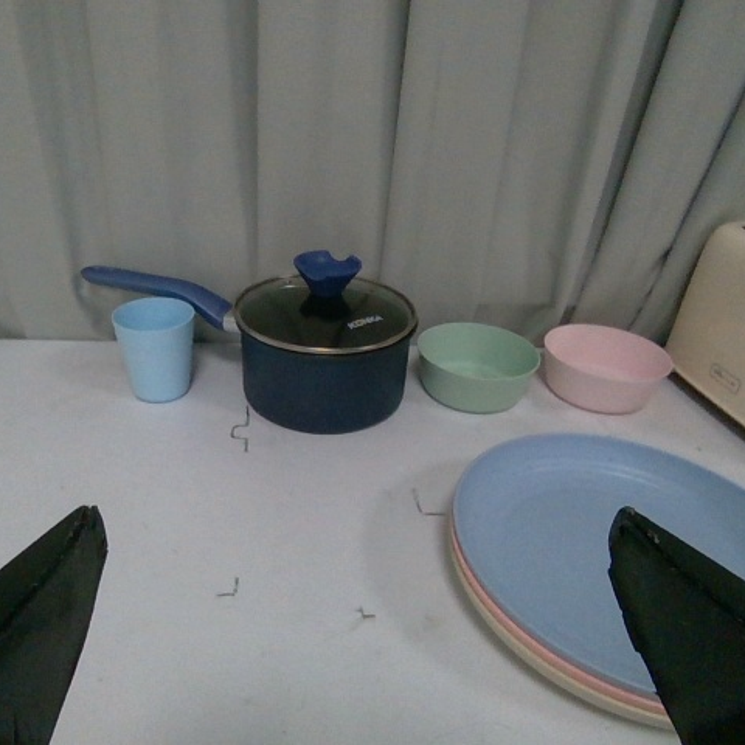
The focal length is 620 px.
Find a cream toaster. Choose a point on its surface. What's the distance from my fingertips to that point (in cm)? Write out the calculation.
Where the fingertips would meet: pixel (342, 512), depth ≈ 10.2 cm
Cream toaster: pixel (728, 332), depth ≈ 58.8 cm
Ahead = object depth − fingertip depth = 58.8 − 10.2 = 48.6 cm
Right of the fingertips ≈ 41.4 cm
Down from the fingertips ≈ -6.8 cm
Total distance = √(ahead² + right² + down²) = √(48.6² + 41.4² + (-6.8)²) = 64.2 cm
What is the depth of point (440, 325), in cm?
67.8
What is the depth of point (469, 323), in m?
0.654
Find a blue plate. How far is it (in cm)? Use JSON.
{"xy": [534, 505], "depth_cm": 46.9}
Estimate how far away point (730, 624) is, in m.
0.076
